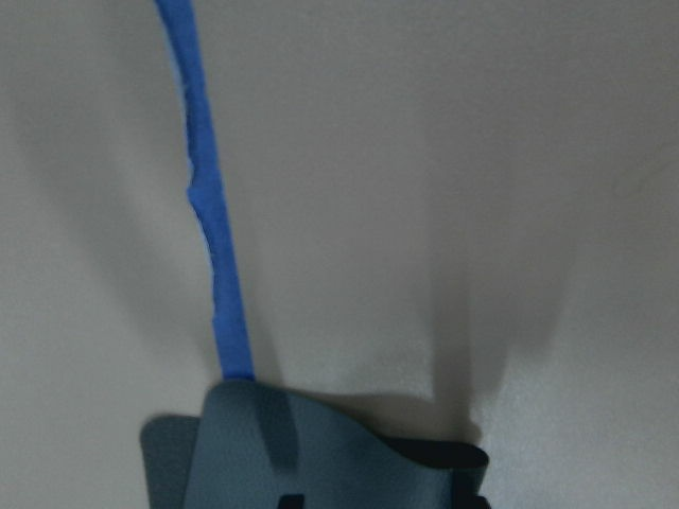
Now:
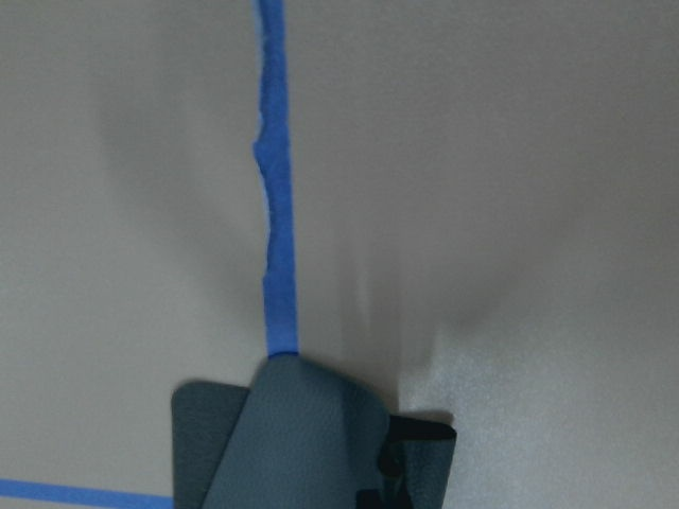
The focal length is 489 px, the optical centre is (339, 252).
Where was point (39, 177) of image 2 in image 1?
out of view
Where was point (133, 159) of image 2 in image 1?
[69, 212]
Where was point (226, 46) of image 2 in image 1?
[148, 96]
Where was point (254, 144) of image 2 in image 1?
[187, 190]
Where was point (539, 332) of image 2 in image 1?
[493, 354]
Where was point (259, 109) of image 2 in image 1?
[188, 155]
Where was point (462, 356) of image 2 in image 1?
[419, 383]
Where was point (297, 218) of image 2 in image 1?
[239, 259]
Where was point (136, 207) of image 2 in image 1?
[78, 258]
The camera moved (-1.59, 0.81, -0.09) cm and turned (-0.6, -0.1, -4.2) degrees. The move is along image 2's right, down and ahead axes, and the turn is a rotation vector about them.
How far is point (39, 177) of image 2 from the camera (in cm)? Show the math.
Same point in image 1: out of view, so can't triangulate
Depth by eye ~ 14.2 cm
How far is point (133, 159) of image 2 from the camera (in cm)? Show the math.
Same point in image 1: (69, 212)
Lens distortion: small
Without the rotation = (69, 212) rotated by (0.6, 0.1, 4.2) degrees = (74, 187)
Parallax in x = 74 - 133 = -59 px
Pixels from centre = 74 - 339 = -265 px
Depth = (focal length * move right - pixels from centre * move ahead) / parallax = (489 * (-1.59) - (-265) * (-0.09)) / (-59) = (-777.51 - 23.85) / (-59) = -801.36 / (-59) = 13.6 cm
